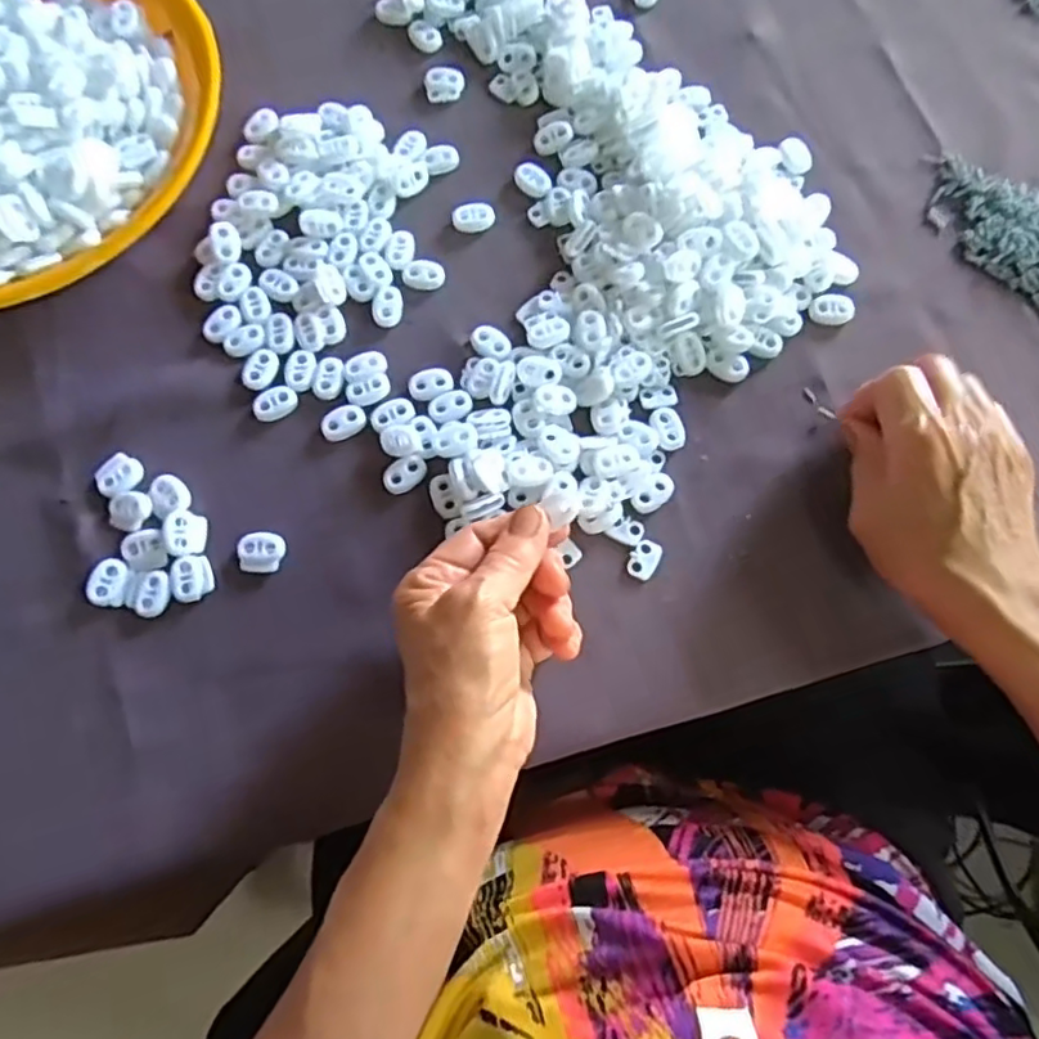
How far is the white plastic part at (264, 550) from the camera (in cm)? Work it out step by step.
Edges: (235, 553), (286, 553)
True span ≈ 2.5 cm
Apparent span = 286 - 235 = 51 px
Focal length ≈ 740 px
Depth = focal length * true span / apparent span = 740 * 2.5 / 51 = 36.3 cm
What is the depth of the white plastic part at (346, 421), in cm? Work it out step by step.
Edges: (322, 434), (364, 411)
True span ≈ 2.4 cm
Apparent span = sqrt((364 - 322)^2 + (434 - 411)^2) = 48 px
Depth = focal length * true span / apparent span = 740 * 2.4 / 48 = 37.0 cm
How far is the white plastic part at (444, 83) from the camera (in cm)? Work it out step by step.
Edges: (423, 84), (465, 84)
True span ≈ 2.5 cm
Apparent span = 465 - 423 = 42 px
Depth = focal length * true span / apparent span = 740 * 2.5 / 42 = 44.0 cm
